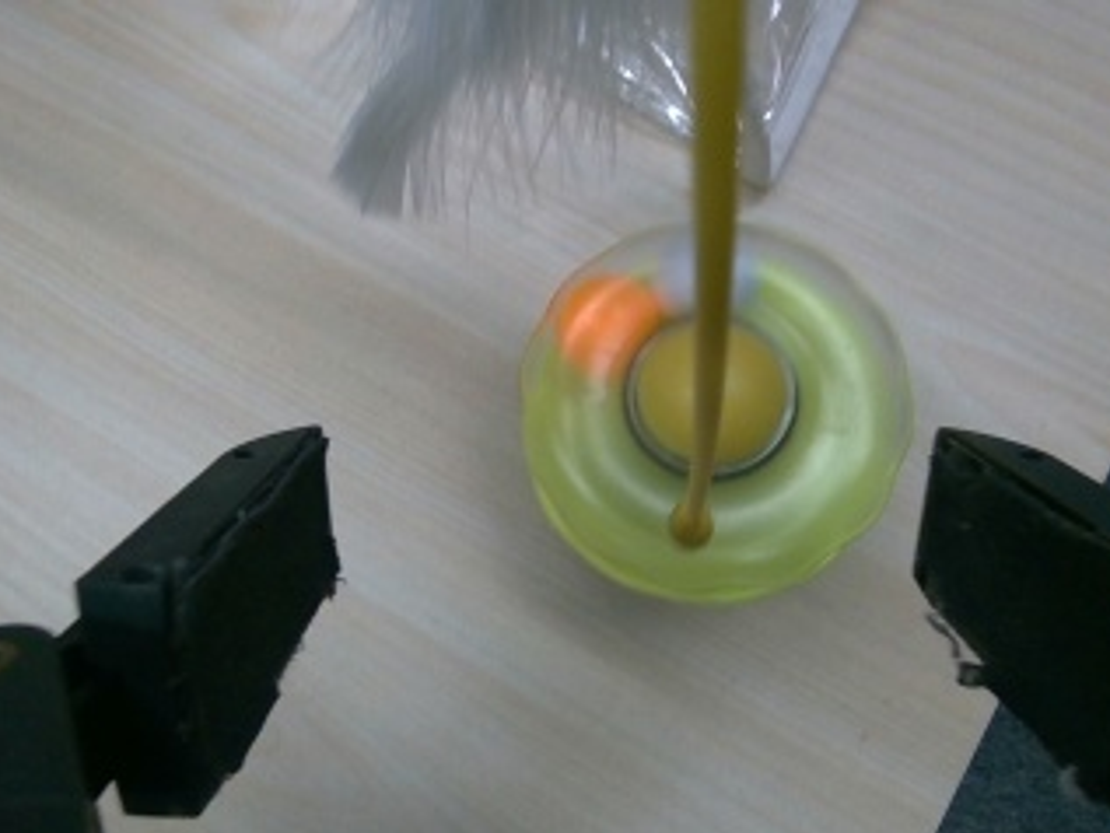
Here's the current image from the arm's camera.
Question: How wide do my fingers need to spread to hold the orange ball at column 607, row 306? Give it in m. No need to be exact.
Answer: 0.02 m.

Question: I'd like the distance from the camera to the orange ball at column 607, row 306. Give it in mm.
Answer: 172 mm.

